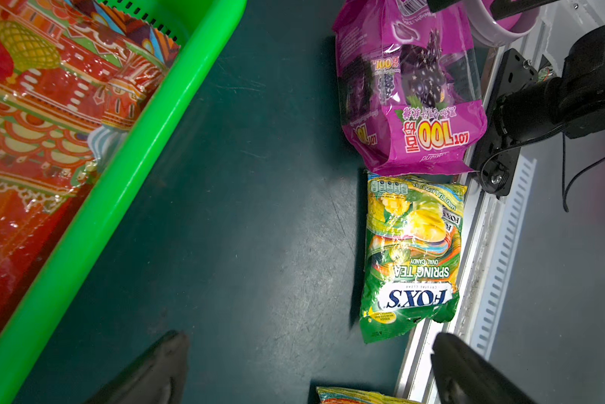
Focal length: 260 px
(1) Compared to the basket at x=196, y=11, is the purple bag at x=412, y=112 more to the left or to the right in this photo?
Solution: Right
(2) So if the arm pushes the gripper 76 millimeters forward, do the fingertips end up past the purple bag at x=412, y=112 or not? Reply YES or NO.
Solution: NO
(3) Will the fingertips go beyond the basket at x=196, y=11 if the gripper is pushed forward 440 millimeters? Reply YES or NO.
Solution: YES
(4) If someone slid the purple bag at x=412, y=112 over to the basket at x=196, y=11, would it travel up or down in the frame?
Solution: Up
